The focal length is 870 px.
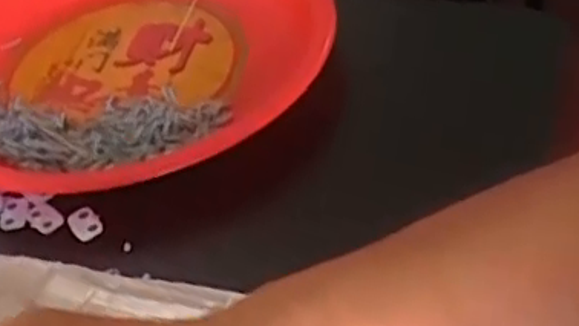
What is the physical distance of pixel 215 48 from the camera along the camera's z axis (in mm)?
485

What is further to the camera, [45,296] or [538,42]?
[538,42]

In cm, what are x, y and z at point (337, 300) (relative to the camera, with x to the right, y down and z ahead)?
(1.4, 4.0, 25.6)

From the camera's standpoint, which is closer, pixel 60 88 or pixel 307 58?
pixel 307 58

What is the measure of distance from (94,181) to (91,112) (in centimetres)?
7.3

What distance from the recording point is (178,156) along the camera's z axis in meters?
0.40

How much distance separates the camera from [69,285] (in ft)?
1.21

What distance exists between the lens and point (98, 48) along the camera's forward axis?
1.626 ft

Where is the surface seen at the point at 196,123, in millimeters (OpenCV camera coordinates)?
(-47, -20, 437)

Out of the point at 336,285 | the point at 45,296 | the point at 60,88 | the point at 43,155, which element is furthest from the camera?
the point at 60,88

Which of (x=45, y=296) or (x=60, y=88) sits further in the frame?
(x=60, y=88)

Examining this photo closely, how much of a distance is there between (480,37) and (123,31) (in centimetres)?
21.0

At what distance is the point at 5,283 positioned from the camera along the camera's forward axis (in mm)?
374

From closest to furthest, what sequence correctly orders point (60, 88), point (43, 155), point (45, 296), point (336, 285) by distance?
1. point (336, 285)
2. point (45, 296)
3. point (43, 155)
4. point (60, 88)

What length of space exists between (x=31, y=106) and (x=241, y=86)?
11.2 cm

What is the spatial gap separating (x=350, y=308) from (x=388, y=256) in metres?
0.03

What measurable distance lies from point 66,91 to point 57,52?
3.8 centimetres

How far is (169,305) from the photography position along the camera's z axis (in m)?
0.35

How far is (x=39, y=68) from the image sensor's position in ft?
1.60

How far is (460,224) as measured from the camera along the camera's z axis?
0.30 metres

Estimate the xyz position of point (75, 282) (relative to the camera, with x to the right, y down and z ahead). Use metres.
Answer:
(-0.090, 0.050, 0.370)

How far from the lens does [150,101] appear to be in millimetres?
451

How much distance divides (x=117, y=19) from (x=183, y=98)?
0.09 m
